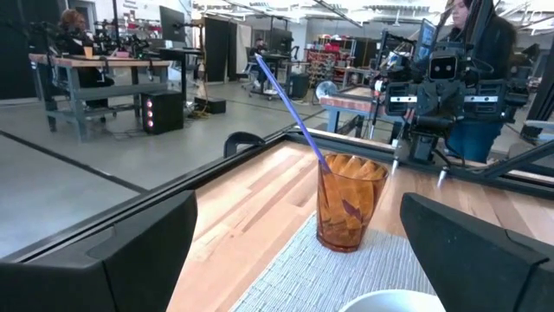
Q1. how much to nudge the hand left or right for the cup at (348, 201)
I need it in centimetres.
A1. right: 8

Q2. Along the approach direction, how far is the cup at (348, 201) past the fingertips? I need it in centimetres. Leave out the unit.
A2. 21

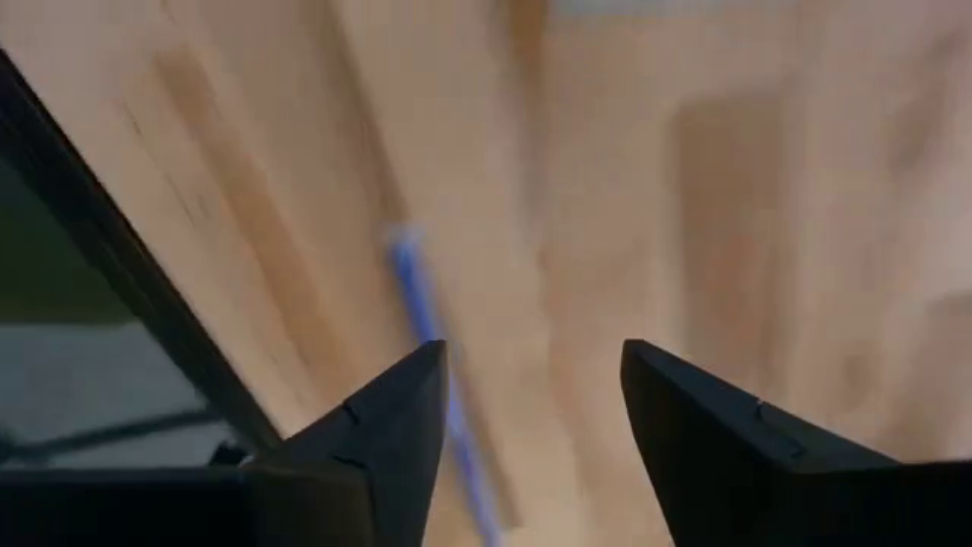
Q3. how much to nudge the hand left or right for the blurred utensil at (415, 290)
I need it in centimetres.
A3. left: 4

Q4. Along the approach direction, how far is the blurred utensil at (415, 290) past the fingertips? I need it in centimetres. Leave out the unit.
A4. 7

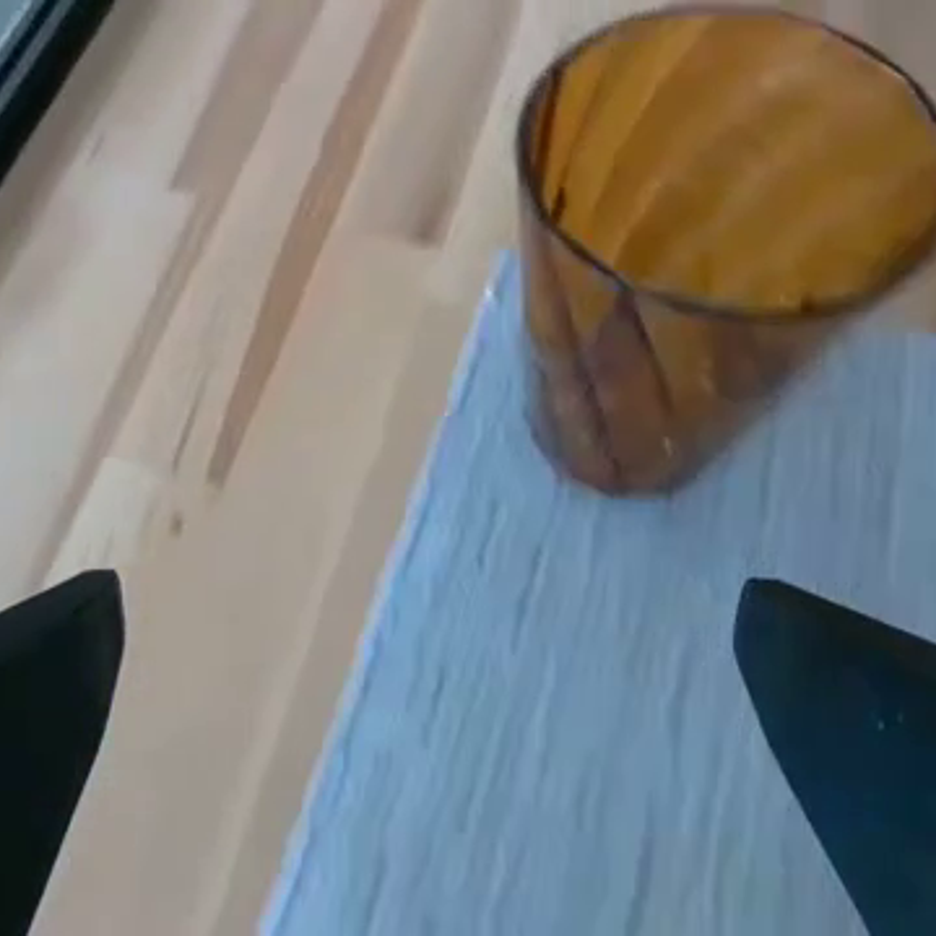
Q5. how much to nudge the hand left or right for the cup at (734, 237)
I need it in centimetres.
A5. right: 9

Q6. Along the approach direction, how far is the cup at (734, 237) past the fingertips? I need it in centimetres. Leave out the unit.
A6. 14

